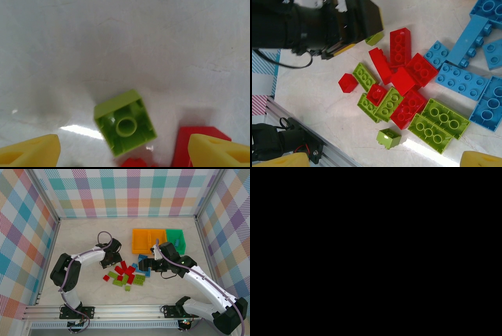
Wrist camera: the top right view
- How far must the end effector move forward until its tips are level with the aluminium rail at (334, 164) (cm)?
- 22.5 cm
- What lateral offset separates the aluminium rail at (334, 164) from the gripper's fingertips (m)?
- Left 0.123 m
